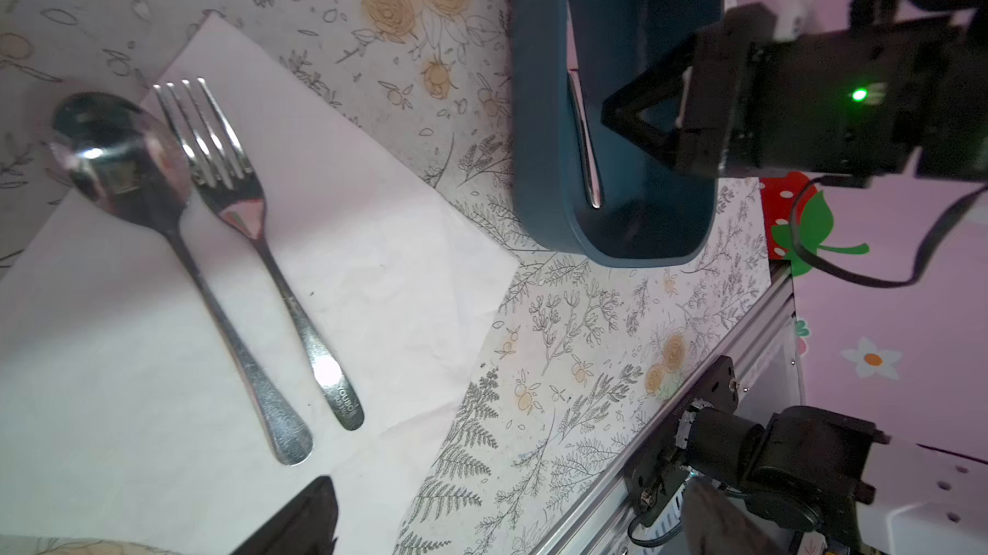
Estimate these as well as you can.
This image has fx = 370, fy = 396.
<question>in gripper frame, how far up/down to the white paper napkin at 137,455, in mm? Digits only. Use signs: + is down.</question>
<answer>41</answer>
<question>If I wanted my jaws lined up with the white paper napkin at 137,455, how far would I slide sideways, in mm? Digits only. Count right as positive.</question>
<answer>-156</answer>
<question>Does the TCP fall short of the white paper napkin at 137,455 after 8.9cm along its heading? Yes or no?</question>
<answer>No.</answer>
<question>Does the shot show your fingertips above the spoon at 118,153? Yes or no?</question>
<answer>No.</answer>
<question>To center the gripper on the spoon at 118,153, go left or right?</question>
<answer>left</answer>
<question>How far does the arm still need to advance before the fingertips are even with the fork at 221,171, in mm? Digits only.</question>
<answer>110</answer>
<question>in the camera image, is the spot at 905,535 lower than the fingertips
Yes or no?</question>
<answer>Yes.</answer>
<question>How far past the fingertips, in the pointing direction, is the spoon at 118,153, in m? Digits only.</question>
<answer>0.08</answer>
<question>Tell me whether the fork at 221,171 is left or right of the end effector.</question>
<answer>left</answer>
